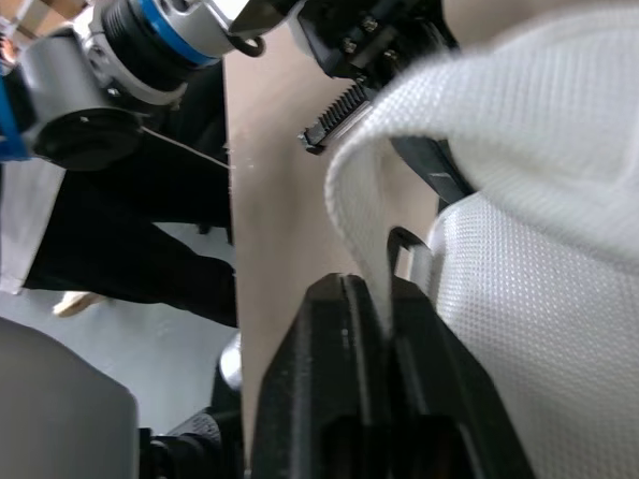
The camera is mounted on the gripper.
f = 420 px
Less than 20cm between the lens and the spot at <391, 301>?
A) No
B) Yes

B)

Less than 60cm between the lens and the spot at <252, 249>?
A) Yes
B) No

A)

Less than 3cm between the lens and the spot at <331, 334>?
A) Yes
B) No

B)

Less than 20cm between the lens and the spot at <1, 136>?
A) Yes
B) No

B)

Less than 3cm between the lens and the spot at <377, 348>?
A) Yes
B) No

B)

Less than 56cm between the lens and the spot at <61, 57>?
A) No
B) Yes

B)

